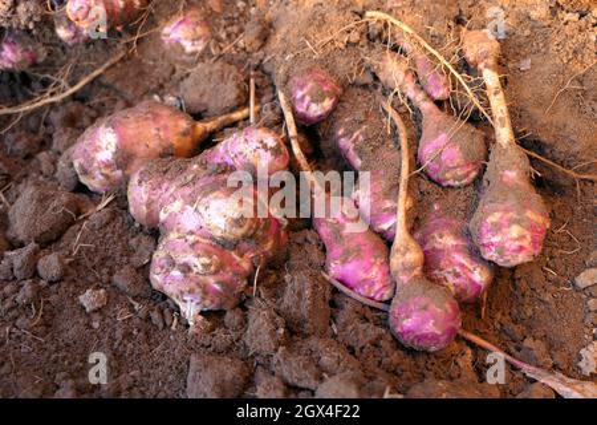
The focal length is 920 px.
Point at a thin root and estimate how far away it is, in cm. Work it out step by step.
Position in the image: (430, 51)
Edges: (369, 11), (492, 121)
Span in pixels = sqrt((492 - 369)^2 + (121 - 11)^2) = 165 px
True span: about 12.1 cm
Depth = focal length * true span / span in pixels = 920 * 12.1 / 165 = 67.5 cm
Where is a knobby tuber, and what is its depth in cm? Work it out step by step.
Position in the image: (414, 291)
Edges: (388, 105), (427, 349)
Span in pixels = sqrt((427 - 388)^2 + (349 - 105)^2) = 247 px
True span: about 15.7 cm
Depth = focal length * true span / span in pixels = 920 * 15.7 / 247 = 58.5 cm
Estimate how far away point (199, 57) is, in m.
0.713
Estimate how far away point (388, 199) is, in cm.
62.2
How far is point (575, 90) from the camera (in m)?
0.636
